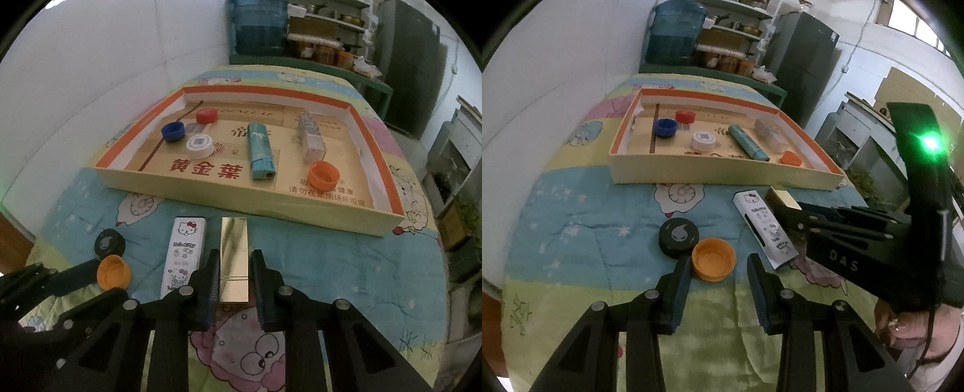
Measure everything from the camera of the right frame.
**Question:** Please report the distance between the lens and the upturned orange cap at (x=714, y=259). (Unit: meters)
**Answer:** It's 0.126 m away.

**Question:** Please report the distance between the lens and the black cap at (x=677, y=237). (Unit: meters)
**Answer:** It's 0.126 m away.

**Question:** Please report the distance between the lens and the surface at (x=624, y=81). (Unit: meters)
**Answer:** It's 0.414 m away.

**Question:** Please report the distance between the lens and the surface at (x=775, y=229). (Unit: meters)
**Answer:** It's 0.155 m away.

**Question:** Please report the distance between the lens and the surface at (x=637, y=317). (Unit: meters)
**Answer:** It's 0.059 m away.

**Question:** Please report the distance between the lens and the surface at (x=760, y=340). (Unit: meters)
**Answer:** It's 0.101 m away.

